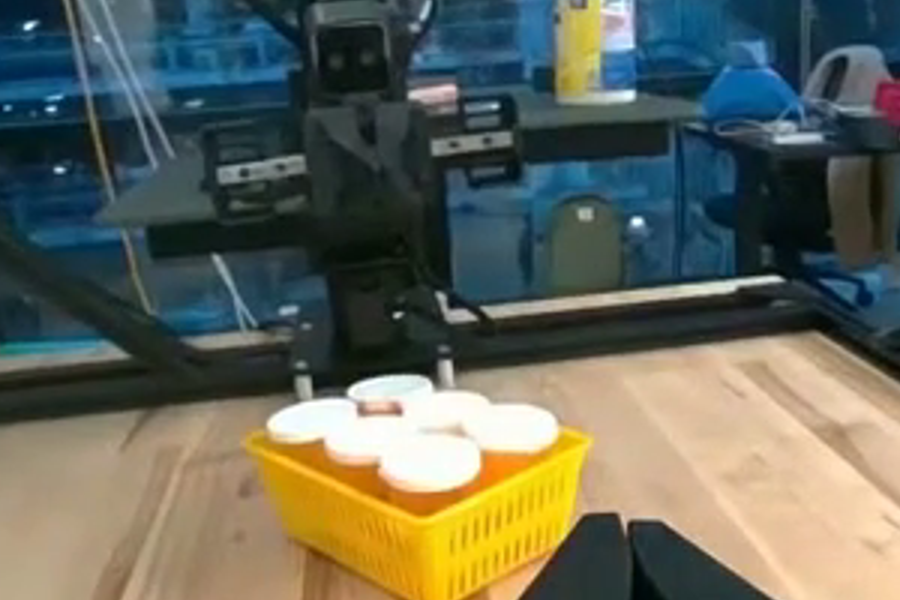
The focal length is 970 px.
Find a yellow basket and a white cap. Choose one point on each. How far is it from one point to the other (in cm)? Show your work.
Yellow basket: at (430, 559), depth ≈ 41.7 cm
White cap: at (430, 463), depth ≈ 43.2 cm
Offset across the image ≈ 4.0 cm
Depth offset = 43.2 - 41.7 = 1.5 cm
Straight-line distance = √(offset across the image² + depth offset²) = √(4.0² + 1.5²) = 4.3 cm
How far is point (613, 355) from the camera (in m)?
0.773
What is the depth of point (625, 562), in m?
0.091
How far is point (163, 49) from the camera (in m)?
3.309
